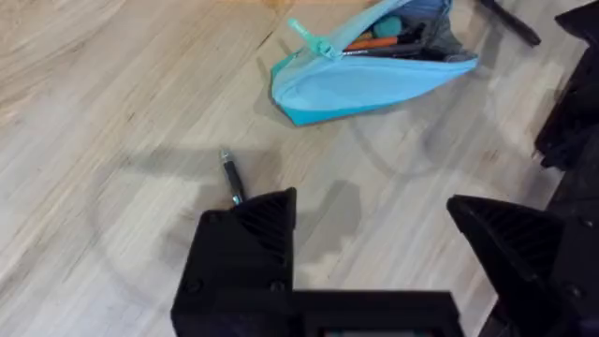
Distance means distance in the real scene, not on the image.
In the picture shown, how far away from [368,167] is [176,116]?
235 millimetres

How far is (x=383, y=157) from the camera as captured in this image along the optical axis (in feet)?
1.424

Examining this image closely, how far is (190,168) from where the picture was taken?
37.5cm

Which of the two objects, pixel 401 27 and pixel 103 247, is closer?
pixel 103 247

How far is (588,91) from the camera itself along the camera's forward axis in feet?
1.606

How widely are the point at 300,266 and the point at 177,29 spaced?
0.996 ft

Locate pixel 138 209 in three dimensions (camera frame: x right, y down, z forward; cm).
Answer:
(-16.7, 3.9, 36.0)

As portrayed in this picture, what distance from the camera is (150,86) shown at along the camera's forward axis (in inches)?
14.61

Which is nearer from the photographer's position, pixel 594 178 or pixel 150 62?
pixel 150 62

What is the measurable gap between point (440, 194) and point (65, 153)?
1.445 feet

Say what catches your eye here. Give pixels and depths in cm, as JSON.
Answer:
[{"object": "pen", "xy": [230, 180], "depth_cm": 37.8}]

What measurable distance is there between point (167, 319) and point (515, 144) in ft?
1.659

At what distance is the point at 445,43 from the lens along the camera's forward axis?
16.49 inches

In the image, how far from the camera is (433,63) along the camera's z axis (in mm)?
350

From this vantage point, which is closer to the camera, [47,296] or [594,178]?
[47,296]

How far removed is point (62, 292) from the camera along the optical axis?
33.8 centimetres

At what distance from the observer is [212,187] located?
14.96 inches

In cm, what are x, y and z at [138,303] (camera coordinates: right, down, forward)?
(-16.5, 13.7, 35.4)
